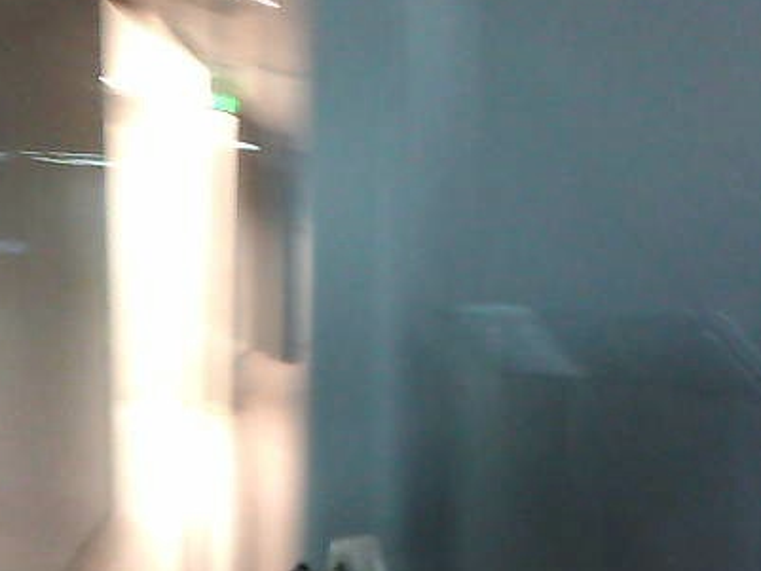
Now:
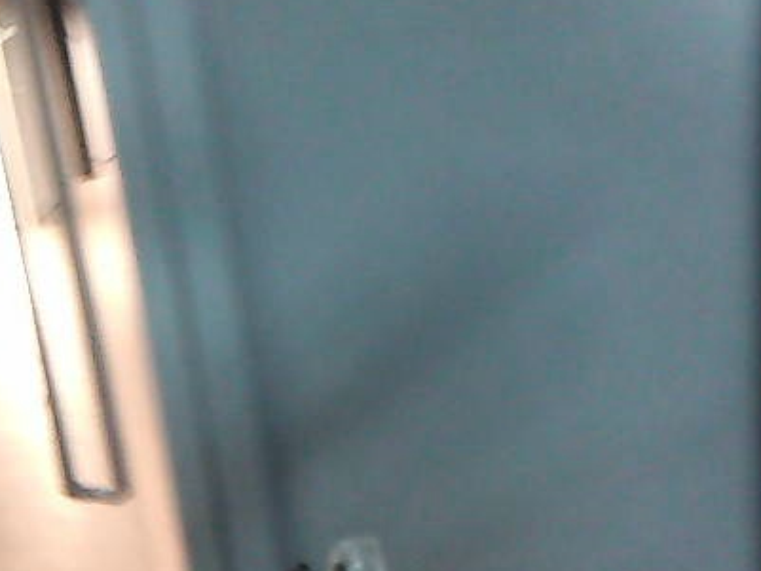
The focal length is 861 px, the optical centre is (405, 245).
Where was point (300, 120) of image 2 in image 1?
out of view
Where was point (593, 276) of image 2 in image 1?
out of view
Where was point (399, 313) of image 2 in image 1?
out of view
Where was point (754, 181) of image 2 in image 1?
out of view
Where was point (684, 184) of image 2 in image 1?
out of view
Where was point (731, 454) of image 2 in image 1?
out of view
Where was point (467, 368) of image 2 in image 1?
out of view
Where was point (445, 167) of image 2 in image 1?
out of view
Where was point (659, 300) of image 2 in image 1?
out of view
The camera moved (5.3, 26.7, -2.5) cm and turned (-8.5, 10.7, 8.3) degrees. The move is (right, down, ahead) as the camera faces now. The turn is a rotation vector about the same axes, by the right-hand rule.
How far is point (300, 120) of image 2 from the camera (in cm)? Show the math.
Same point in image 1: out of view, so can't triangulate
Depth ≈ 33.7 cm
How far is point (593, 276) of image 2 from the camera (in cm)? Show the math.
Same point in image 1: out of view, so can't triangulate
Depth ≈ 31.2 cm
